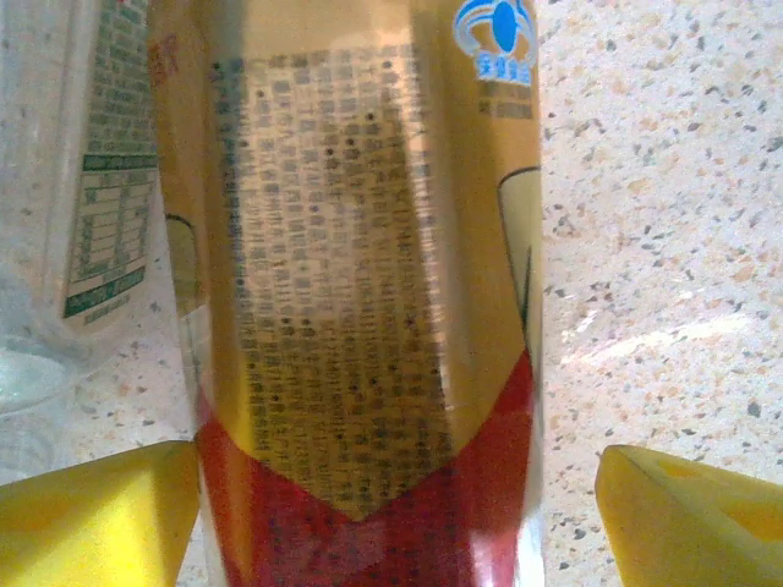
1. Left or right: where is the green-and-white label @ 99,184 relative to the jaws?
left
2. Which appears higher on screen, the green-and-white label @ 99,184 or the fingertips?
the green-and-white label @ 99,184
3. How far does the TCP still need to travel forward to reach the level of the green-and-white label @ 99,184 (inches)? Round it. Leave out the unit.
2
